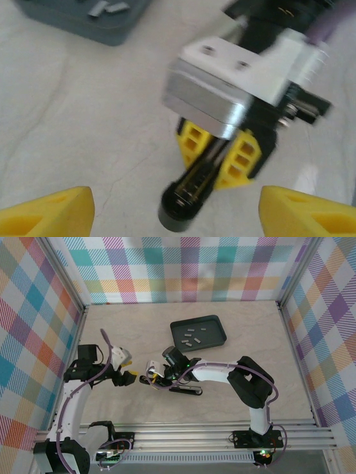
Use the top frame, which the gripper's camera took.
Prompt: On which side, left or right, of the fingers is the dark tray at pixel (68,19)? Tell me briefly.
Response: left

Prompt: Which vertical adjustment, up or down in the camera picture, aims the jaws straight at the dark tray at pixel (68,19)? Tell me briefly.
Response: Up.

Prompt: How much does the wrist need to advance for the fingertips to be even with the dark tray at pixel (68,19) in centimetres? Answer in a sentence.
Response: The dark tray at pixel (68,19) is 28.6 centimetres ahead.

